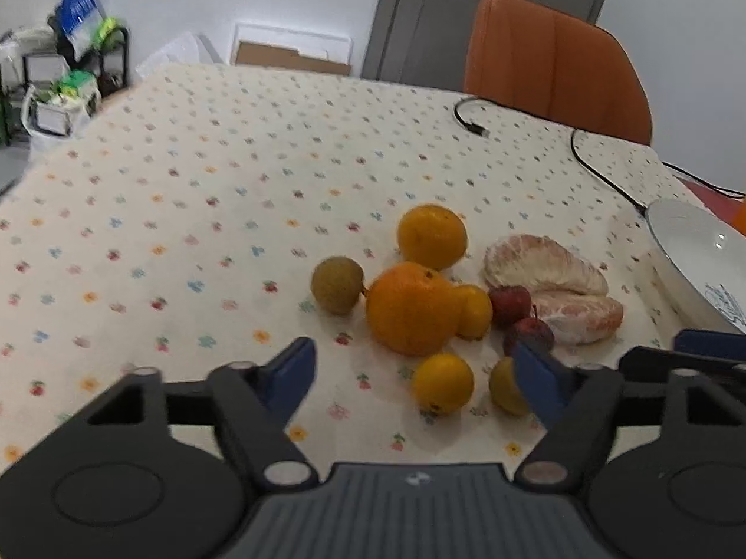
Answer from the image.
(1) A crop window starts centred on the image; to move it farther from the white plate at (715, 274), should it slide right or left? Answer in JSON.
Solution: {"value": "left"}
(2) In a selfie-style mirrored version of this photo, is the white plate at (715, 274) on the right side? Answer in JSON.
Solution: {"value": "no"}
